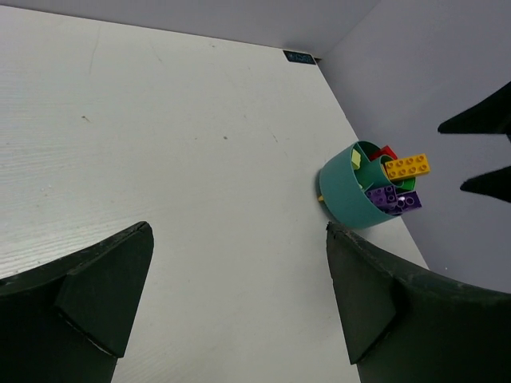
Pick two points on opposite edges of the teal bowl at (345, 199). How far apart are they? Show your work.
Real size: about 14.5 cm
Edge pixels: (352, 144), (360, 228)
Size in pixels = sqrt((360 - 352)^2 + (228 - 144)^2) = 84 px
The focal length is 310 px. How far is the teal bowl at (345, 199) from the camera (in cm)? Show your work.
Distance from the camera = focal length * real size / size in pixels = 310 * 14.5 / 84 = 53.5 cm
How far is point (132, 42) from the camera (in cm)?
48.6
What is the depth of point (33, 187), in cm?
32.9
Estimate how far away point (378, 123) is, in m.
0.77
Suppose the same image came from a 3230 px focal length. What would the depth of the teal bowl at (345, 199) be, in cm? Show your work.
Distance from the camera = focal length * real size / size in pixels = 3230 * 14.5 / 84 = 557.6 cm
